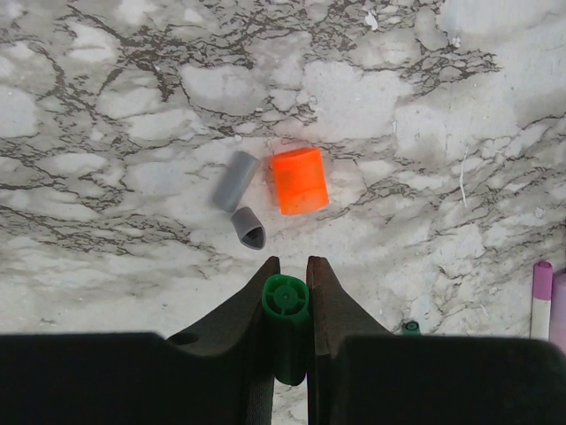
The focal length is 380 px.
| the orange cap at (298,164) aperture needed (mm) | 25 |
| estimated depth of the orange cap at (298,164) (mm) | 193 |
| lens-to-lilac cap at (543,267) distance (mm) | 296 |
